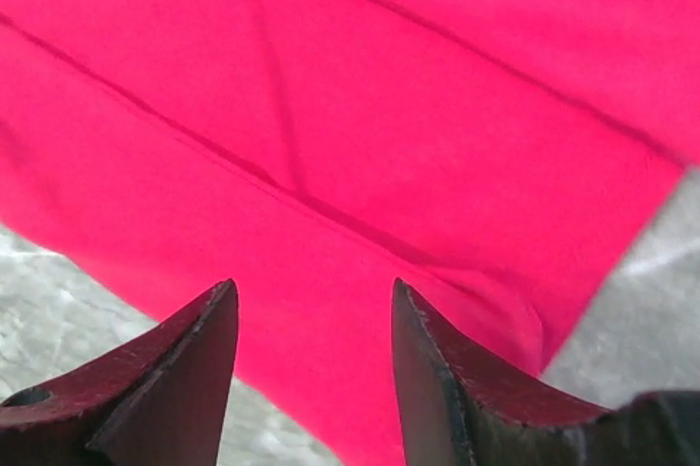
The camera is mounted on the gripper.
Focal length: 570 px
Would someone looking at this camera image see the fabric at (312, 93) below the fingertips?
no
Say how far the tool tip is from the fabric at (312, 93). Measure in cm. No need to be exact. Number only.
11
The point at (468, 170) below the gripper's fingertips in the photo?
no
